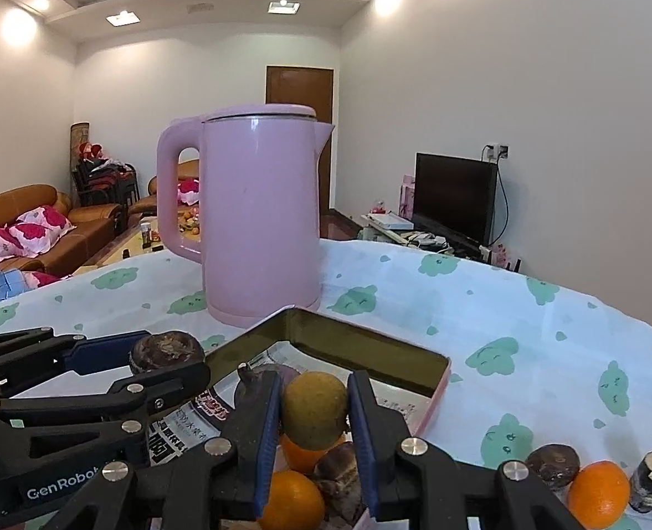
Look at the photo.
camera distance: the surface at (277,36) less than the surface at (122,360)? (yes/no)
no
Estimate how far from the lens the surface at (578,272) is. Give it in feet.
3.9 feet
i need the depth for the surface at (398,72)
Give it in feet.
8.5 feet
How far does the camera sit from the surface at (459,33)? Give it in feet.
5.7 feet
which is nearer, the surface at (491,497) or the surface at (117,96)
the surface at (491,497)
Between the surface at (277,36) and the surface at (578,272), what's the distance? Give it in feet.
14.1 feet
